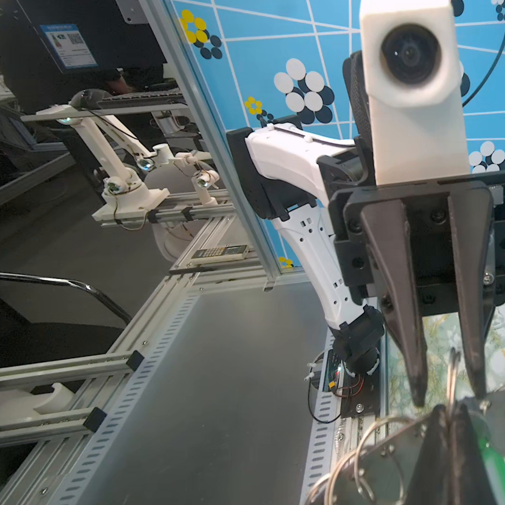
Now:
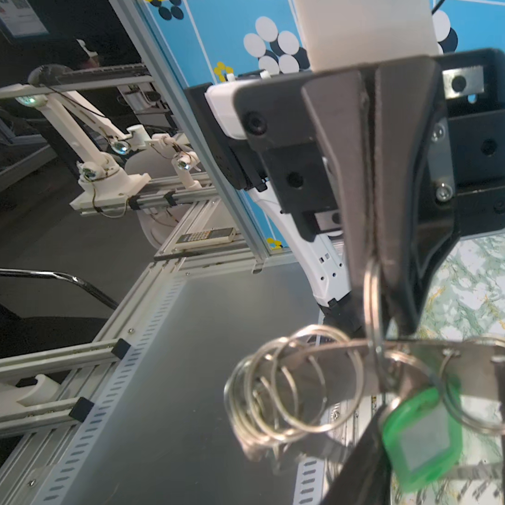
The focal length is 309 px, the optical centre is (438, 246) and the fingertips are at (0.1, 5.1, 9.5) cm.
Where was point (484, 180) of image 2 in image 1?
[504, 266]
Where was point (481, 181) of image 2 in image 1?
[503, 266]
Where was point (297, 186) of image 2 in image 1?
[358, 267]
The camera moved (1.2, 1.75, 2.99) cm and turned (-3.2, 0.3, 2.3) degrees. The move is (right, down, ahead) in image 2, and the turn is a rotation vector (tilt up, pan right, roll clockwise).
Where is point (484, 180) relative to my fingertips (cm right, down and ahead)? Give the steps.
Match in image 1: (504, 266)
Lens distortion: small, but non-square pixels can throw off triangulation
Depth by eye: about 13.5 cm
Right of the camera: about 2.0 cm
Down from the camera: about -2.7 cm
From the fingertips = (right, down, depth) - fingertips = (2.0, -2.7, 13.5) - (0.1, 5.1, 9.5) = (1.9, -7.8, 4.0) cm
Between the fingers? no
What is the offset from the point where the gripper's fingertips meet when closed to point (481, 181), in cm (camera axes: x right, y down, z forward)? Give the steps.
Match in image 1: (503, 266)
Lens distortion: small, but non-square pixels can throw off triangulation
Depth by eye: about 13.4 cm
Right of the camera: about 1.9 cm
Down from the camera: about -2.6 cm
From the fingertips = (right, down, depth) - fingertips = (1.9, -2.6, 13.4) - (0.1, 5.1, 9.5) = (1.8, -7.7, 3.9) cm
Between the fingers? no
